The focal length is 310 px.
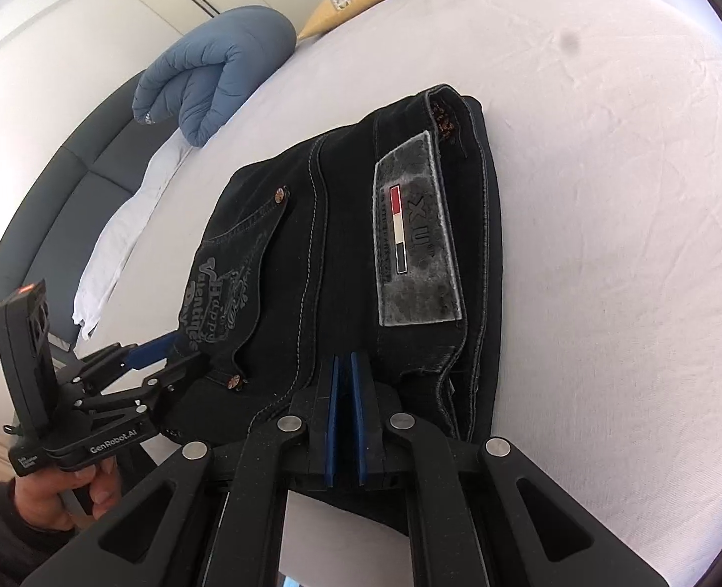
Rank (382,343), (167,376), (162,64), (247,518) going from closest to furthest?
(247,518) < (382,343) < (167,376) < (162,64)

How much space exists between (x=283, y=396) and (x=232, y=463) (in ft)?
0.287

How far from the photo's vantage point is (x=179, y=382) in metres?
0.179

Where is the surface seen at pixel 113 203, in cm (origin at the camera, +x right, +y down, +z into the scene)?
(-135.2, -48.9, 118.5)

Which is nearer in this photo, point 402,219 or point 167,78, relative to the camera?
point 402,219

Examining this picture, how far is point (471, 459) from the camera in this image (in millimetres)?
68

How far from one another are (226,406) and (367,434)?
0.135m

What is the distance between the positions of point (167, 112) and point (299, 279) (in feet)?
4.002

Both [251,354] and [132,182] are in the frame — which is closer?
[251,354]

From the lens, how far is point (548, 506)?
1.85 inches

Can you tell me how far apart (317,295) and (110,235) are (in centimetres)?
131.0

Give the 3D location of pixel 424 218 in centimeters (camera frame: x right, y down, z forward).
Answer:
(2.7, -3.1, 12.2)

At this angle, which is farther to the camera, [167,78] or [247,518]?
[167,78]

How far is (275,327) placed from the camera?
0.173 m

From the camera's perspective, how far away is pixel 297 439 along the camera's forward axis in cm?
7.2

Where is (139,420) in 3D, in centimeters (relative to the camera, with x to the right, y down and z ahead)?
(-14.0, 8.3, 14.1)

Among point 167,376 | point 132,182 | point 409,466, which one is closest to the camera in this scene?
point 409,466

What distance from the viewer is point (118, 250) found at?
893 mm

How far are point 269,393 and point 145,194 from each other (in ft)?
4.376

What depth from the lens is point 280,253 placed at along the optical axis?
191mm

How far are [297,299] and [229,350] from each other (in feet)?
0.228

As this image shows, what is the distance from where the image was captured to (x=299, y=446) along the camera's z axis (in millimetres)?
72

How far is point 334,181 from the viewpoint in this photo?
17.9 centimetres
